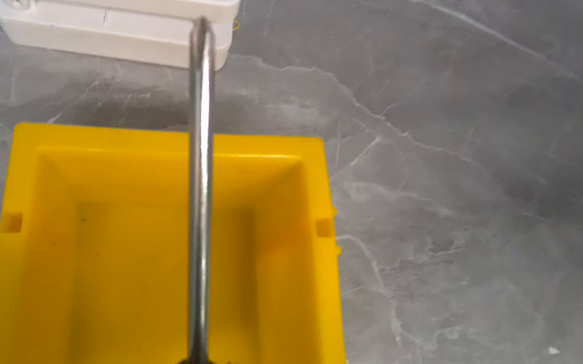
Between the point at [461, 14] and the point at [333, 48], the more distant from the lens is the point at [461, 14].
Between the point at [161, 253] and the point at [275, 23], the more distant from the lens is the point at [275, 23].
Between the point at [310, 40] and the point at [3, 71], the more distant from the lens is the point at [310, 40].
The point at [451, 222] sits 26.3 centimeters from the camera.
